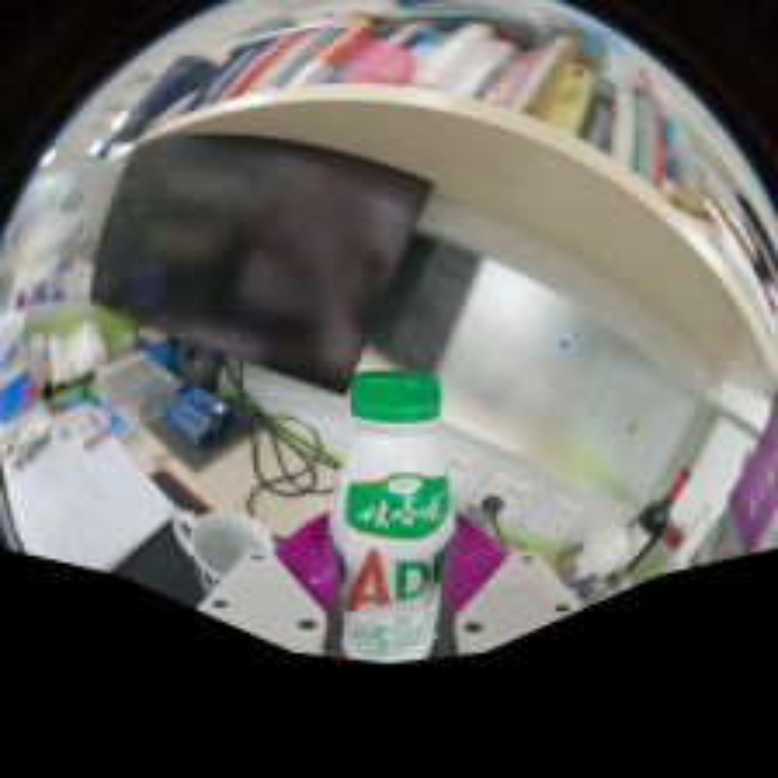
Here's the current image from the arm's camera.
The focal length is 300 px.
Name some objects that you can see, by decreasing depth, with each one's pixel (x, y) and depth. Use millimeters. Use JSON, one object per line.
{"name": "white power socket", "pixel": [456, 463], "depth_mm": 467}
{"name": "black plug", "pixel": [491, 505], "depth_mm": 454}
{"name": "white power socket", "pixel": [515, 494], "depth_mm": 451}
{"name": "black cable", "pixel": [286, 484], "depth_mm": 442}
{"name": "white power socket", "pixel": [557, 515], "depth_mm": 440}
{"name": "black monitor", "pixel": [276, 255], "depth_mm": 355}
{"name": "white mug", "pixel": [217, 540], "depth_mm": 232}

